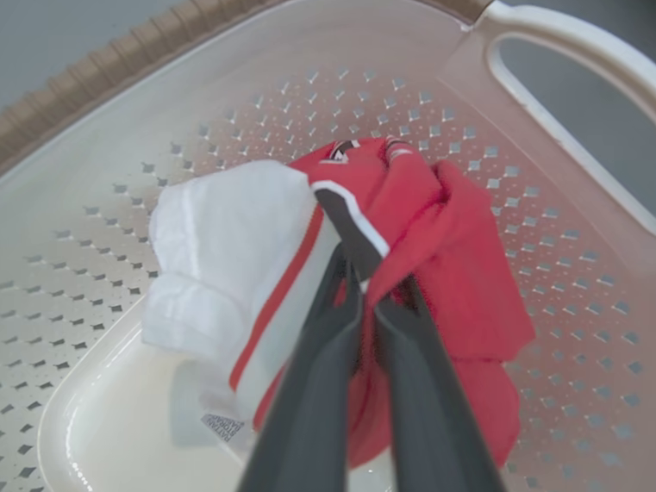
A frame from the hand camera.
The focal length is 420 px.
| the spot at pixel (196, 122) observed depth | 17cm. |
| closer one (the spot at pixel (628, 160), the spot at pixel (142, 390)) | The spot at pixel (142, 390). |
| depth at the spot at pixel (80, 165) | 15cm. |
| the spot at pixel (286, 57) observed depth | 16cm. |
